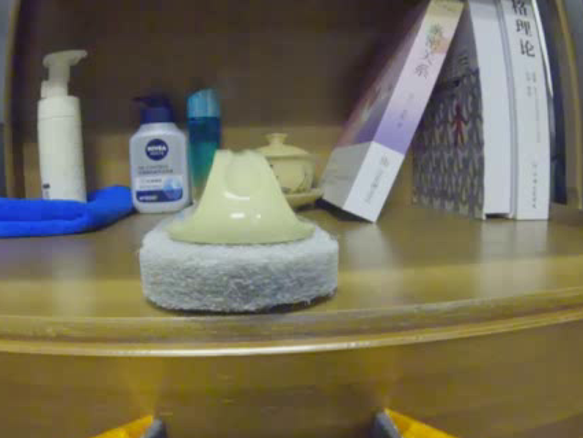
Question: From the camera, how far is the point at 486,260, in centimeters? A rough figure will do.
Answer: 21

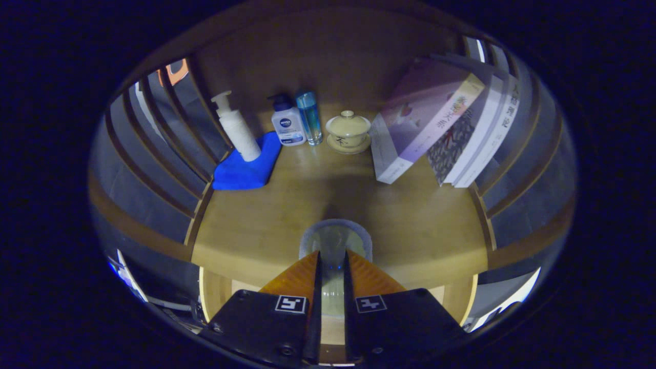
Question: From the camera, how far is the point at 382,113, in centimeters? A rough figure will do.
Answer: 28

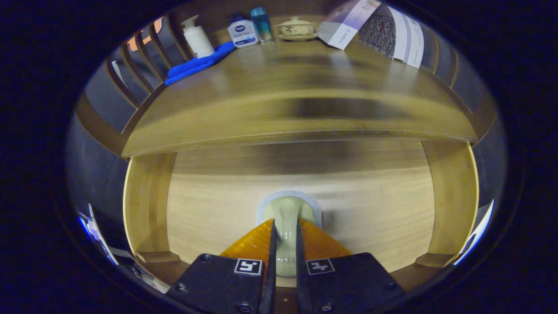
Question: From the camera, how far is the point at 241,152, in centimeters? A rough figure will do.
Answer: 23

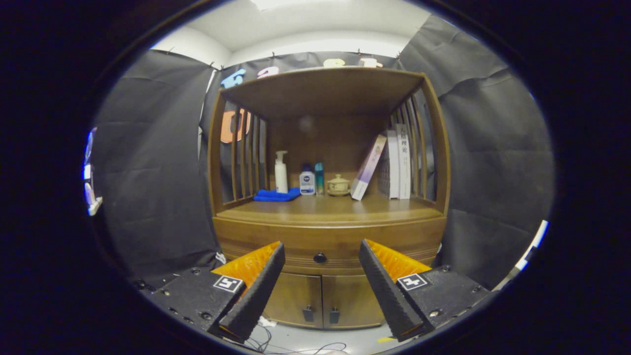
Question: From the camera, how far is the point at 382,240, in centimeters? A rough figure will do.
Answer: 27

